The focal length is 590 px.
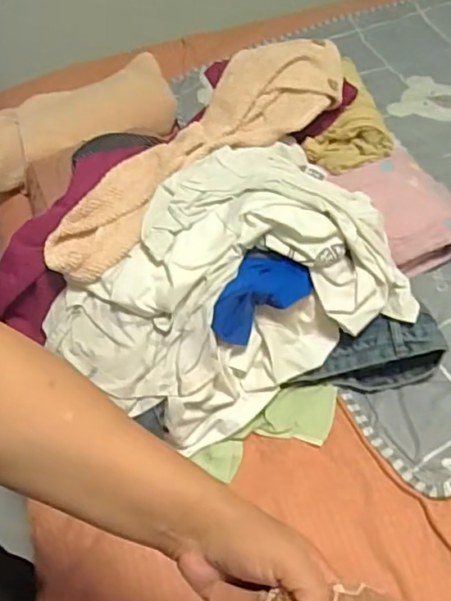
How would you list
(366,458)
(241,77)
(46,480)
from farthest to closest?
(241,77) > (366,458) > (46,480)

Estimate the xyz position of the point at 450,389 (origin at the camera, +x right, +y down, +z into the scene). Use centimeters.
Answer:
(31.2, 12.4, 81.8)

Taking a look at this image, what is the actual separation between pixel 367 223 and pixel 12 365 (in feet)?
1.79

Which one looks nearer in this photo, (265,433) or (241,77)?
(265,433)

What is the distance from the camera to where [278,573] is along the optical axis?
35.9cm

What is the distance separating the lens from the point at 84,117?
1.15 metres

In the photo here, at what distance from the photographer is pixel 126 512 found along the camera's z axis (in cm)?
38.6

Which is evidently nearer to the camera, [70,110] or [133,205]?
[133,205]

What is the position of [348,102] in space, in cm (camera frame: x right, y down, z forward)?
(20.5, -33.0, 97.8)

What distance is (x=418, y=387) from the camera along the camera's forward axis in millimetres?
822

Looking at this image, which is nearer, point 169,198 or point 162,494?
point 162,494

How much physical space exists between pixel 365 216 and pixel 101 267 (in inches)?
14.03

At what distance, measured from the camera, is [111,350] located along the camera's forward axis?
2.430 feet

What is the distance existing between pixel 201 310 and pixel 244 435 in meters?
0.19

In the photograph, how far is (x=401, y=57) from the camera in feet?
4.22

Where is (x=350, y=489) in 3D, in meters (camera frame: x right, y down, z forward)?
(0.159, 0.239, 0.749)

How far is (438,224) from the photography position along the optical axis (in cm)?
89.0

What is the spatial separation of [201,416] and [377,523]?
255 millimetres

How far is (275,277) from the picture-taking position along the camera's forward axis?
0.74 metres

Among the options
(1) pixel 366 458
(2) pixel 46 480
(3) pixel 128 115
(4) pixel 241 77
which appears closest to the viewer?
(2) pixel 46 480

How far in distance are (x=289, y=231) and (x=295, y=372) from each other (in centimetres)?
19.5

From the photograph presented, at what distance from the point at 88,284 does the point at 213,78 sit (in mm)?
437

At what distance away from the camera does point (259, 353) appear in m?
0.79
